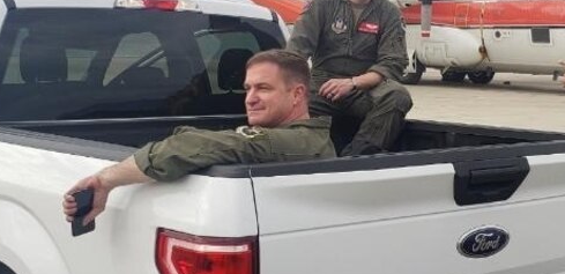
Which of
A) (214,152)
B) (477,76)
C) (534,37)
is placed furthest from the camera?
(477,76)

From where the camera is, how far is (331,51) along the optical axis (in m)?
4.67

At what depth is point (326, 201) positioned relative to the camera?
2.21m

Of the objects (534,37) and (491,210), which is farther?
(534,37)

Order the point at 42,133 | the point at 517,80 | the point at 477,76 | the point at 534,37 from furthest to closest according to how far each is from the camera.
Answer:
the point at 517,80, the point at 477,76, the point at 534,37, the point at 42,133

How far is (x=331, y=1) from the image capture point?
4655 mm

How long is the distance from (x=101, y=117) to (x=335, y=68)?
132cm

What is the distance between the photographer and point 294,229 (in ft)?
7.05

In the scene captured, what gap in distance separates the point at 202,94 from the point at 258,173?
2165 mm

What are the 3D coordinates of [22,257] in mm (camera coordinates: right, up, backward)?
(-759, -350, -2664)

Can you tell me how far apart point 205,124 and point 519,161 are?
6.38ft

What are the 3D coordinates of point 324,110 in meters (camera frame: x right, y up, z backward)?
(0.21, 0.13, -4.34)

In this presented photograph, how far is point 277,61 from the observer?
9.22 feet

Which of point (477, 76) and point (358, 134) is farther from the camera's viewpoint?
point (477, 76)

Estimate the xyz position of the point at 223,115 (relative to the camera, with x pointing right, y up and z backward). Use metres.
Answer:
(-0.28, 0.11, -4.31)

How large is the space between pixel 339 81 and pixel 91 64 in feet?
3.70

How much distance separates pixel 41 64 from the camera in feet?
12.2

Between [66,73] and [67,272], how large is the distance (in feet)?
4.99

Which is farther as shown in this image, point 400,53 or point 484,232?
point 400,53

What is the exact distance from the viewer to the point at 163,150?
7.20ft

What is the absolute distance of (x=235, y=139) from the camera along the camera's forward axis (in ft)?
7.88

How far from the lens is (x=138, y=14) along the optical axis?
3.98m

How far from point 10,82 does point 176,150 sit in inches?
65.4
